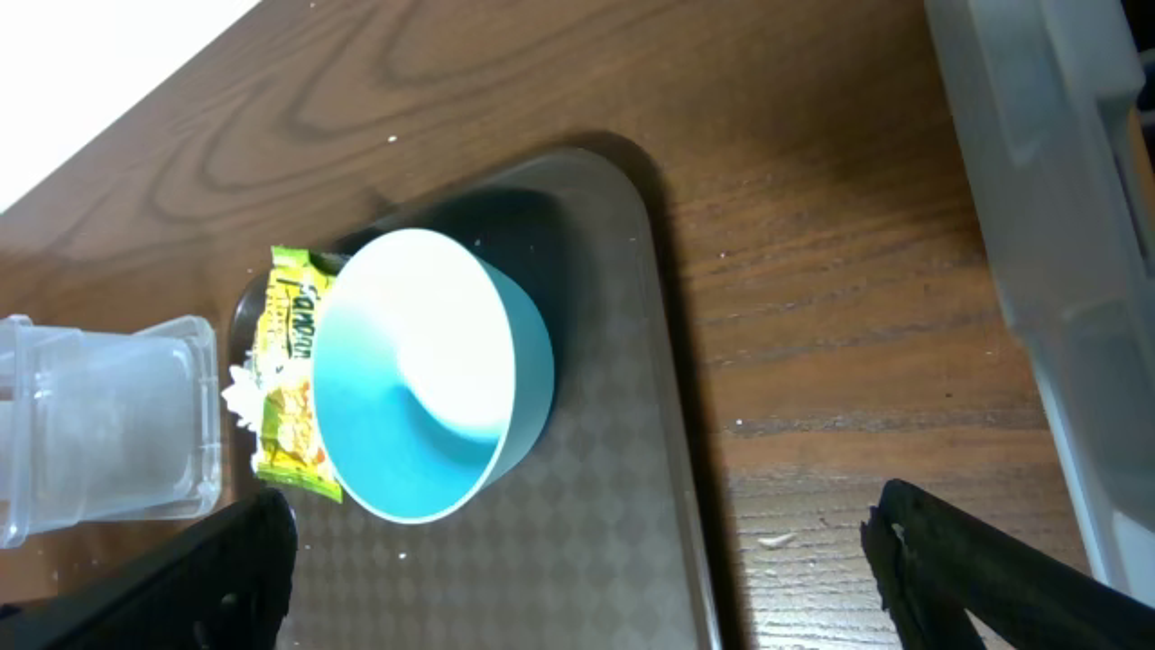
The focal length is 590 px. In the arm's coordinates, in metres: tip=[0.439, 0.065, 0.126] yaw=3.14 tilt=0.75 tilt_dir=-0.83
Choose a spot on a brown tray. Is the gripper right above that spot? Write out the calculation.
Brown tray: at (563, 566)
Going straight down, the gripper lands at: (775, 452)
Gap right in the image: about -0.088 m
Gap up in the image: about -0.053 m
Image right, in the arm's axes = (cos(yaw), sin(yaw)) = (cos(3.14), sin(3.14)) = (-1.000, 0.002)
Image up, in the arm's axes = (-sin(yaw), cos(yaw)) = (-0.002, -1.000)
Move = gap right * image right + gap up * image up = -0.088 * (-1.000, 0.002) + (-0.053) * (-0.002, -1.000) = (0.088, 0.053) m
Target = tip + move = (0.439, 0.065) + (0.088, 0.053) = (0.527, 0.118) m
Length of the move = sqrt(0.088^2 + 0.053^2) = 0.103 m
Lined up (within 0.02 m)? 0.103 >= 0.02, so no
